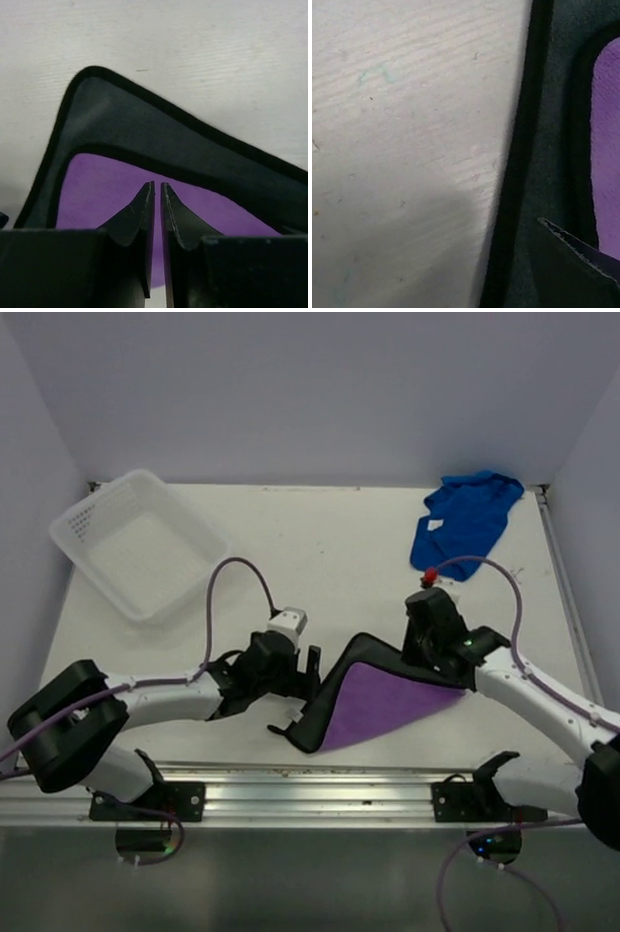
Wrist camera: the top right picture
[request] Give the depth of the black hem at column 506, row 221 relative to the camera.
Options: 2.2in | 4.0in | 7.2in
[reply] 7.2in
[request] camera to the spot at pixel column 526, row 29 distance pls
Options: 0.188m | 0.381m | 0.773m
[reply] 0.188m
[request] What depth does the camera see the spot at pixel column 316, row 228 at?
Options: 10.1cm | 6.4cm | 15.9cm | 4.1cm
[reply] 15.9cm
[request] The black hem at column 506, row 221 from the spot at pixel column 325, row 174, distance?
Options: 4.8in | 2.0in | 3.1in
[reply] 3.1in
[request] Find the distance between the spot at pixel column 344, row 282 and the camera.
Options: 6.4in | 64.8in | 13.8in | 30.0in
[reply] 6.4in
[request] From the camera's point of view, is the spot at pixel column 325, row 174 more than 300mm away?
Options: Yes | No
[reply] No
